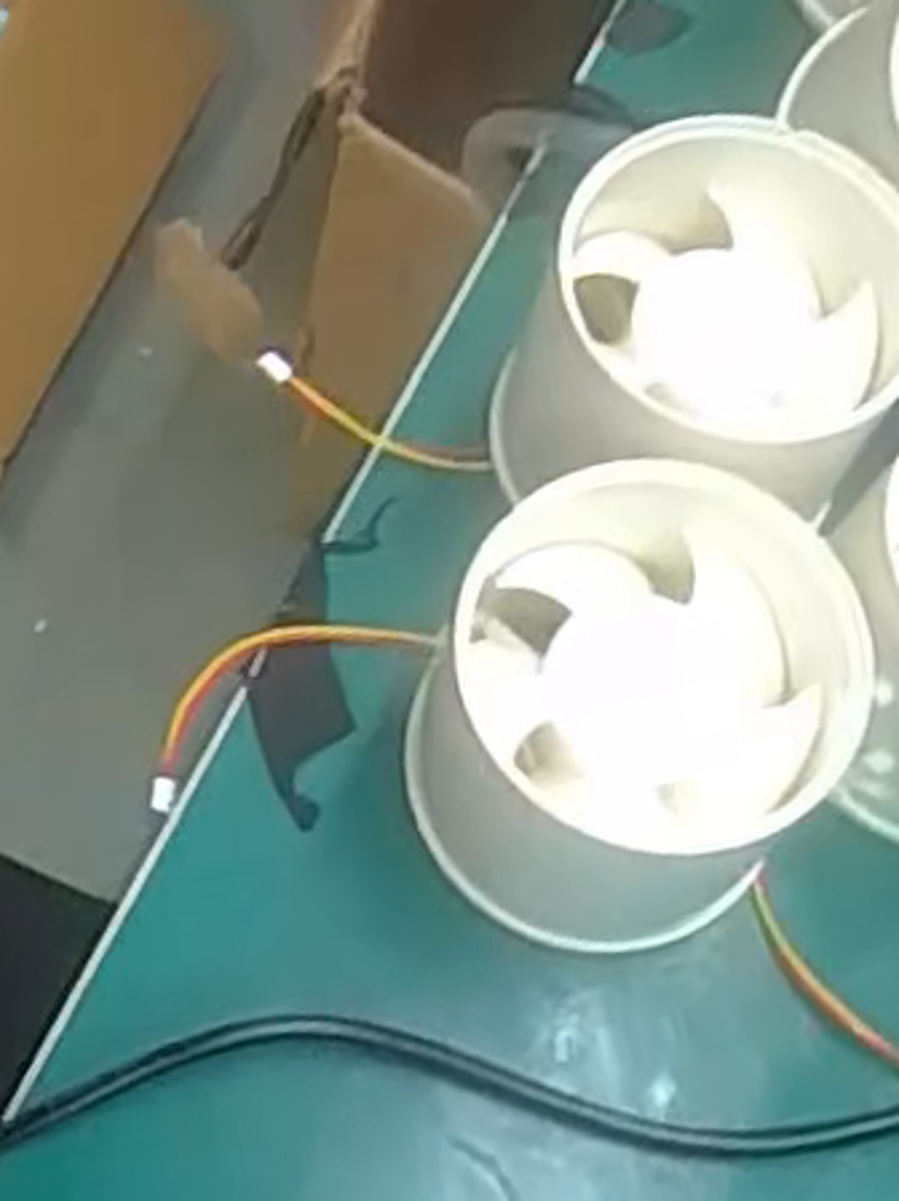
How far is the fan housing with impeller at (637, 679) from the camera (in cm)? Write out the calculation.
Endpoints: (637, 460), (637, 952)
Real size: about 6.8 cm
Size in pixels = 952 - 460 = 492 px
Focal length: about 1750 px
Distance from the camera = focal length * real size / size in pixels = 1750 * 6.8 / 492 = 24.2 cm
